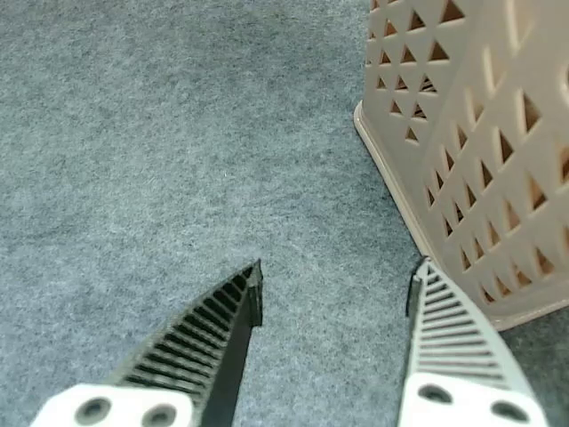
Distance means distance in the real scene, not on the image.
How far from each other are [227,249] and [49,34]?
0.223 metres

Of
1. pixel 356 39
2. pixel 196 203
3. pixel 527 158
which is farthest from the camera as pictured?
pixel 356 39

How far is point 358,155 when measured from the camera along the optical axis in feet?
0.746

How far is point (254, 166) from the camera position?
23.1cm

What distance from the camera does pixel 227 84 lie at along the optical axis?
258 millimetres

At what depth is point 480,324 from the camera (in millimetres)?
92

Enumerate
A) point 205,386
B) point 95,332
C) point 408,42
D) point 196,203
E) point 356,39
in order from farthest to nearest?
point 356,39 > point 196,203 > point 95,332 > point 408,42 > point 205,386

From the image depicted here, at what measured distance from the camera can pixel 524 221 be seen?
0.116 metres

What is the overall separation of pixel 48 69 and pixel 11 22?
0.069 meters

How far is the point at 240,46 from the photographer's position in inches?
10.67

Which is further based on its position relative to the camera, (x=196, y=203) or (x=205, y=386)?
(x=196, y=203)

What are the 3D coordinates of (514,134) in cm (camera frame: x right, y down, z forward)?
(6.1, -2.1, 10.8)

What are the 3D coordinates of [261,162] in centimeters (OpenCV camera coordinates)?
(-1.3, -3.0, 23.2)

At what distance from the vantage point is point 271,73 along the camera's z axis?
25.9cm

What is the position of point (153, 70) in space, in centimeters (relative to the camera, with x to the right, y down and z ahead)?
(-8.8, -9.6, 27.0)

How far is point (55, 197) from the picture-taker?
237 millimetres

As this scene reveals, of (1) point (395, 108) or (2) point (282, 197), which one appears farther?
(2) point (282, 197)

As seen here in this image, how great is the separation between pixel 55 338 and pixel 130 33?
0.685 ft

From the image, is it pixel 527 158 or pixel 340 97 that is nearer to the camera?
pixel 527 158

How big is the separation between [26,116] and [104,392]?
0.253 metres

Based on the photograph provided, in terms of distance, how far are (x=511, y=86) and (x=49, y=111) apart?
0.884 ft

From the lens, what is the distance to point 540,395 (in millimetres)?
167

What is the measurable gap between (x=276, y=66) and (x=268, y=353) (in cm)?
17.6
